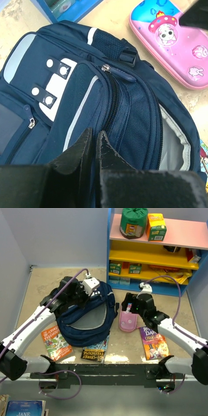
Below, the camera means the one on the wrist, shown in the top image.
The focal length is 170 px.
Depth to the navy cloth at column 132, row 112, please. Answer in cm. 19.3 cm
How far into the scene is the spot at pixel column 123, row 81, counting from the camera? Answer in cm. 22.0 cm
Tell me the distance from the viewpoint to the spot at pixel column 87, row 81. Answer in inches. 8.2 in
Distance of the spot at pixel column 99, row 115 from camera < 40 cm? Yes
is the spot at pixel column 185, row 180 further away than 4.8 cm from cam No
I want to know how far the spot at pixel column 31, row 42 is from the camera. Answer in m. 0.331 m
